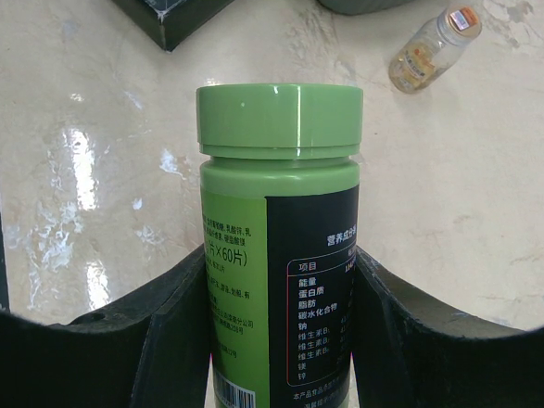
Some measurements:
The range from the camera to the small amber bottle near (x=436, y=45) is 346 mm.
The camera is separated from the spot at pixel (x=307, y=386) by 107 mm.
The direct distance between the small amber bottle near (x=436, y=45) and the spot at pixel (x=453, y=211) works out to 174 mm.
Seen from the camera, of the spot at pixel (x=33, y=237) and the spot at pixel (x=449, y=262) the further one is the spot at pixel (x=449, y=262).
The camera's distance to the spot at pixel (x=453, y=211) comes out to 394 mm.
